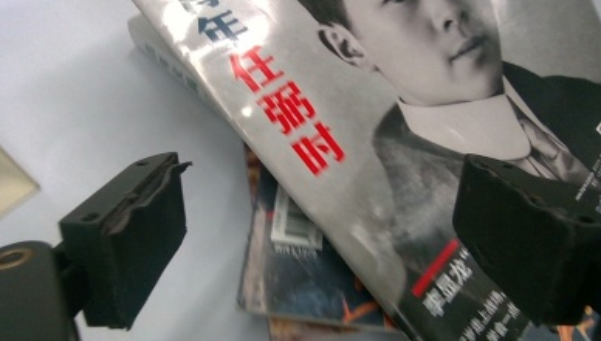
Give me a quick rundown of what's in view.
A closed book with a black-and-white portrait and Chinese text on its cover lies on top of a small, untidy stack of other printed items on a pale surface. Two black gripper fingers come in from the left and right edges, and a beige item is partly visible at the far left.

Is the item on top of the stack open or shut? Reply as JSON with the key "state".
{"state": "shut"}

Judging from the image, how far is the point at (121, 17) from the magazine at (405, 144)?
about 193 mm

Which sits in front relative to the camera, the magazine at (405, 144) or the point at (121, 17)?
the magazine at (405, 144)

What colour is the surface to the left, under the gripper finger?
It's white, or a very pale grey.

